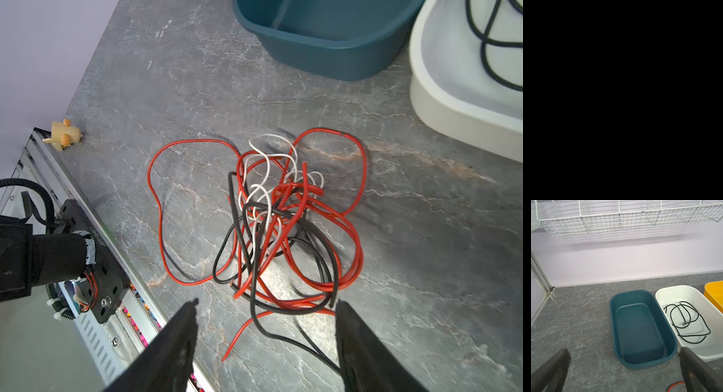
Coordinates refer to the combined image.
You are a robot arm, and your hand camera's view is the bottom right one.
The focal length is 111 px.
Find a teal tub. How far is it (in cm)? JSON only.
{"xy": [640, 331], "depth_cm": 37.6}
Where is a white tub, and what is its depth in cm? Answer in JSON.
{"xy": [721, 328], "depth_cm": 32.9}
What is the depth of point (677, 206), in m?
0.444
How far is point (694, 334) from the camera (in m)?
0.355
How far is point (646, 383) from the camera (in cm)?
27.7
